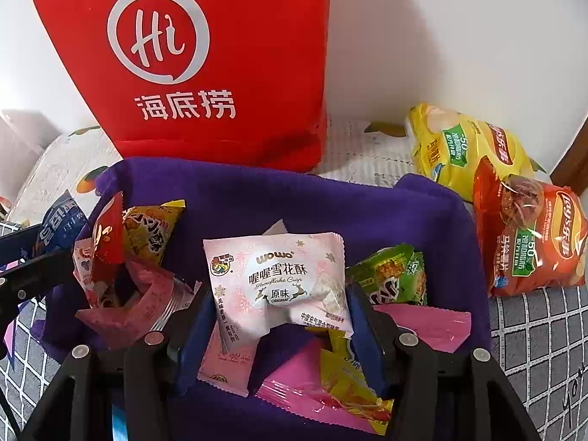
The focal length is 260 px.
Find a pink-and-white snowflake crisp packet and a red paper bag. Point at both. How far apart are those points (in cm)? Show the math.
Pink-and-white snowflake crisp packet: pixel (267, 281), depth ≈ 10.1 cm
Red paper bag: pixel (189, 39), depth ≈ 13.2 cm
Gap across the image ≈ 15.1 cm
Depth gap = 13.2 − 10.1 = 3.1 cm
Total distance = √(gap across the image² + depth gap²) = √(15.1² + 3.1²) = 15.4 cm
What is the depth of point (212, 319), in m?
0.101
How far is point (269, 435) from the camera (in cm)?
13.3
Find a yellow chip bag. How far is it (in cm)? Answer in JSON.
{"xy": [450, 146], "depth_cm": 19.9}
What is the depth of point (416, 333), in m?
0.115
